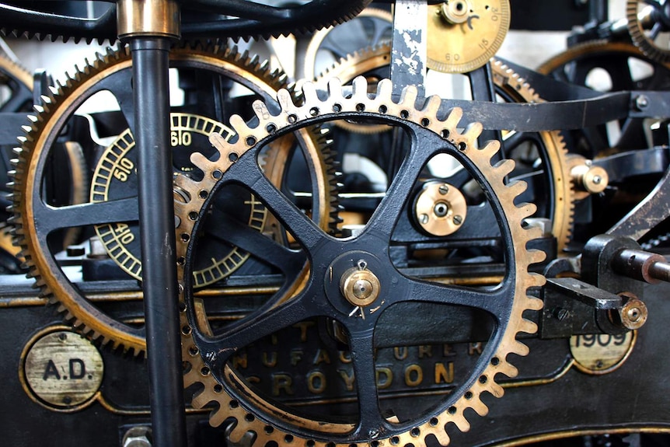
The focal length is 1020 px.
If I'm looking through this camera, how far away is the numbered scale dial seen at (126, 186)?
Roughly 45.4 inches from the viewpoint.
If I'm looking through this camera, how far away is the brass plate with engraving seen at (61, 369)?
Roughly 45.2 inches from the viewpoint.
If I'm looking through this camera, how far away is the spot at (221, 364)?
Roughly 40.5 inches from the viewpoint.
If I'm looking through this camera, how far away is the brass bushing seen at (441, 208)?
Roughly 46.0 inches from the viewpoint.
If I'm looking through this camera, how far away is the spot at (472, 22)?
Roughly 48.5 inches from the viewpoint.
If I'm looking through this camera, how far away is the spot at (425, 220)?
Roughly 45.8 inches from the viewpoint.
